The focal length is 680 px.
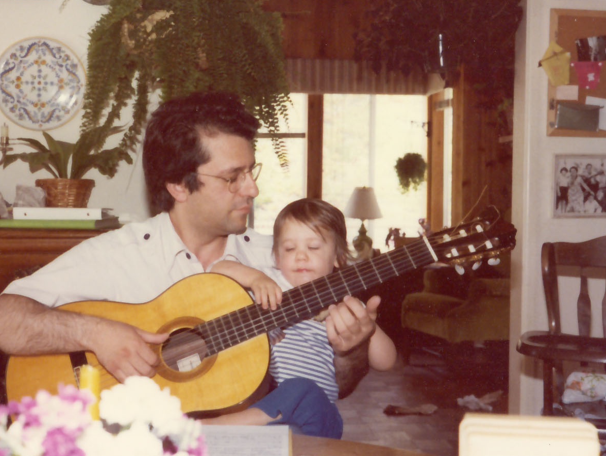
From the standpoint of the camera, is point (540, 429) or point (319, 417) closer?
point (540, 429)

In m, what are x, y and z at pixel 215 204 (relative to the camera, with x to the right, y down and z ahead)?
(-0.21, -0.06, 1.61)

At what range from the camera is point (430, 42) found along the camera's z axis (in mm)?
3030

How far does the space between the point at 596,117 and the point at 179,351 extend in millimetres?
2057

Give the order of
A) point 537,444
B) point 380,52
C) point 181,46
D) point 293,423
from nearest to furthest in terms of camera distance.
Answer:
point 537,444 → point 293,423 → point 181,46 → point 380,52

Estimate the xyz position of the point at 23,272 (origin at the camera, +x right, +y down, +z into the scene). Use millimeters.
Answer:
(-767, 121, 1847)

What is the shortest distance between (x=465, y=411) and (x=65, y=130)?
2436 mm

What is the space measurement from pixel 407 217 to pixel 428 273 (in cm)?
252

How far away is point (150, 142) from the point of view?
66.5 inches

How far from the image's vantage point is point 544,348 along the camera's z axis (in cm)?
199

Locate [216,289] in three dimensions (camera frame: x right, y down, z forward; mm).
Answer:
(-182, 130, 1432)

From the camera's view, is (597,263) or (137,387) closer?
(137,387)

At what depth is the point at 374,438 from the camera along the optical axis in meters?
3.13

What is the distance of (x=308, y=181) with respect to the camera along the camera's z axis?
7249 millimetres

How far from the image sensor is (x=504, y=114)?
4.55 m

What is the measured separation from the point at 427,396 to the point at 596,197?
1.63 metres

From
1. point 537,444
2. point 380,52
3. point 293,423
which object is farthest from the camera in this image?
point 380,52

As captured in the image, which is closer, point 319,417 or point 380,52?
point 319,417

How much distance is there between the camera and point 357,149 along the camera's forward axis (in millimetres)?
7417

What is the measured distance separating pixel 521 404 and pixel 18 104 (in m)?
2.23

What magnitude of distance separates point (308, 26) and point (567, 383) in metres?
5.22

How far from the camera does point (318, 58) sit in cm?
689

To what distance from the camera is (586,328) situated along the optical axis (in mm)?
2316
